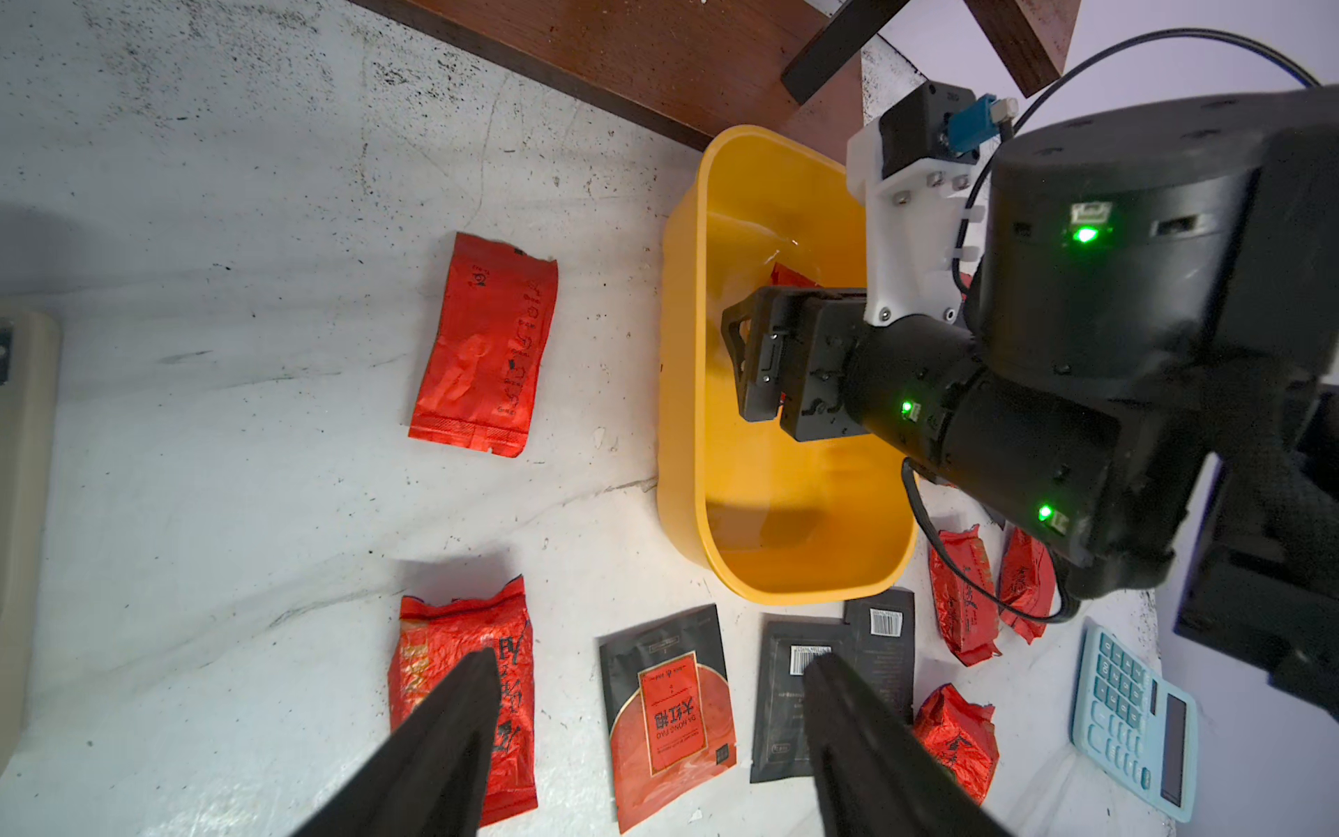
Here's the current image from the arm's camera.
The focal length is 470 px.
Q1. The pale blue calculator is the goal: which vertical direction on screen gets the red pouch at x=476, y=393 there?
A1. down

Q2. The red pouch is the target. Which way does the yellow box at x=792, y=515 have to move in the image to reach it, right or left?
A2. left

Q3. Taking the white bracket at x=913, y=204 as reference, does the pale blue calculator lie to the right or left of it in the picture?
A3. right

Q4. In the displayed image, does the red pouch lie down or up relative to the white bracket?
A4. down

Q5. depth check: moving the pale blue calculator to the red pouch, does it go closer to the camera or farther from it?
A5. closer

Q6. To place the yellow box at x=792, y=515 at the pale blue calculator, would a person move it down or up in the picture?
A6. down

Q7. Thinking about the yellow box at x=792, y=515, would the pale blue calculator need to go farther away from the camera or closer to the camera to end up in the same spot?
A7. closer

Q8. In comparison to the white bracket, how is the yellow box at x=792, y=515 placed relative to the camera: farther or closer?
A8. farther

